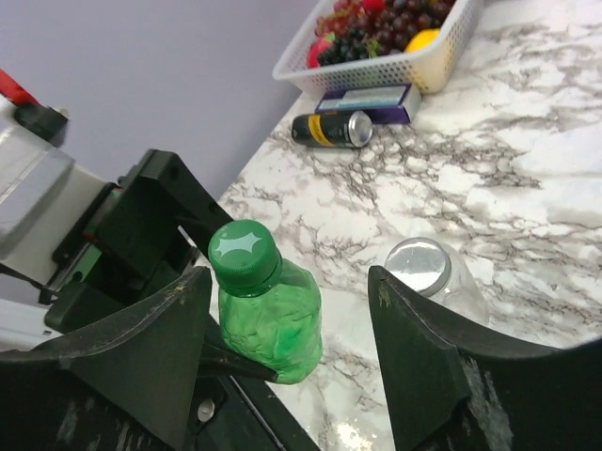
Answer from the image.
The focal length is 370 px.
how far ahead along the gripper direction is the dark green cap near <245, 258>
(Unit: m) That'd be 0.010 m.
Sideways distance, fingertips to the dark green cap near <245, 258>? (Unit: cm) Should be 1.8 cm left.
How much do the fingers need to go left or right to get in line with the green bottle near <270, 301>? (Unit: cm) 1.0 cm left, approximately.
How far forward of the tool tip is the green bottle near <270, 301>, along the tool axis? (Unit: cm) The green bottle near <270, 301>: 1.0 cm.
